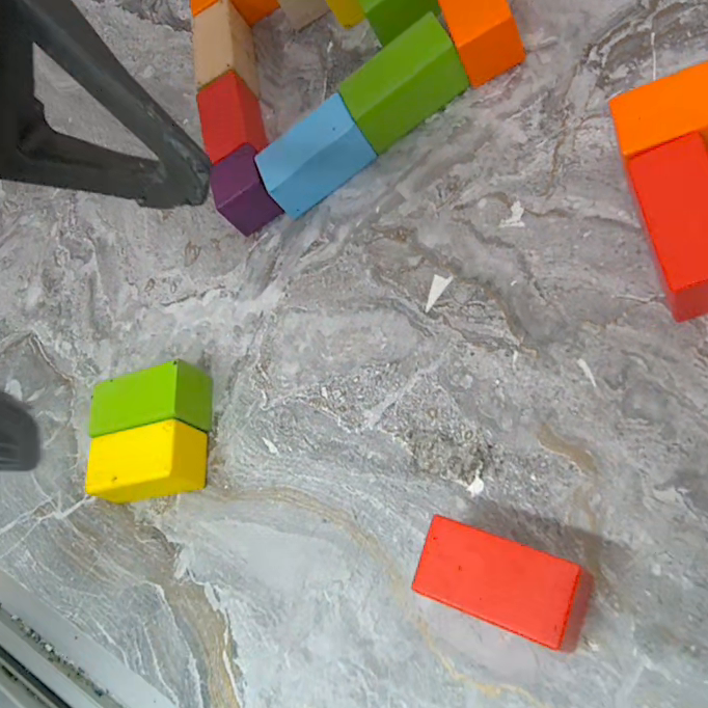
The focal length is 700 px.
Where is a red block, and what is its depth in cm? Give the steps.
Pixel: (483, 575)
Edge pixels: (421, 555), (582, 613)
Apparent span = sqrt((582 - 421)^2 + (613 - 555)^2) = 171 px
Physical span ≈ 6.3 cm
Depth = focal length * physical span / apparent span = 700 * 6.3 / 171 = 25.8 cm
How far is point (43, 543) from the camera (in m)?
0.408
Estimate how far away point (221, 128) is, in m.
0.407
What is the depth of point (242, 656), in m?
0.328
